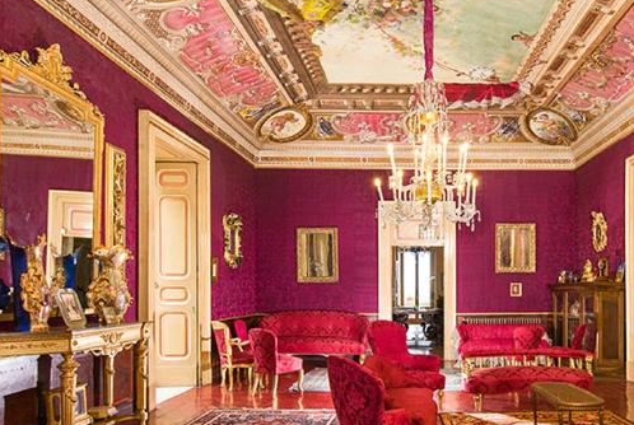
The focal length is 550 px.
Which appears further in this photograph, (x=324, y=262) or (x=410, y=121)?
(x=324, y=262)

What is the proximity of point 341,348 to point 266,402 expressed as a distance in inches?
119

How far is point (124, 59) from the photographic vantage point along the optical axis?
7.23 metres

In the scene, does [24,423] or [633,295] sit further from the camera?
[633,295]

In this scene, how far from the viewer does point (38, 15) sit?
580 cm

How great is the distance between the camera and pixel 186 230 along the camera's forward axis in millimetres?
9660

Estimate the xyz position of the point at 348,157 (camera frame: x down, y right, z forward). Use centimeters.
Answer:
(-113, 75, 1200)

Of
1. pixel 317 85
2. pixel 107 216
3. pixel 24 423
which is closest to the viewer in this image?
pixel 24 423

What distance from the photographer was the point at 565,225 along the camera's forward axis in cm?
1123

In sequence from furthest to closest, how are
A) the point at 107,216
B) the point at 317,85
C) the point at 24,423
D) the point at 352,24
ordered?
1. the point at 317,85
2. the point at 352,24
3. the point at 107,216
4. the point at 24,423

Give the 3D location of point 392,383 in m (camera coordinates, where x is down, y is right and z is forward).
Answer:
(1.86, 0.83, 5.77)

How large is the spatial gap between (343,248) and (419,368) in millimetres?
5289

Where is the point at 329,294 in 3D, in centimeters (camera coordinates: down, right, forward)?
(178, 33, 1183)

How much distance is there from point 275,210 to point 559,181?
243 inches

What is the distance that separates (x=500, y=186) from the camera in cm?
1156

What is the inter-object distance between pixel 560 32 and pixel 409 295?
9537 mm

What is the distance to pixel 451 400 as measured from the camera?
7260mm

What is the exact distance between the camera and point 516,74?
9.26m

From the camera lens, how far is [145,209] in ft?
24.5

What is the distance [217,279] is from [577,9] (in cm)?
700

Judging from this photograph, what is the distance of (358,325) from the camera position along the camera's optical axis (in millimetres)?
11095

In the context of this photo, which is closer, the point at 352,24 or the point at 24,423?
the point at 24,423

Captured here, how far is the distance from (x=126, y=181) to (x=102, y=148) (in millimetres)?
620
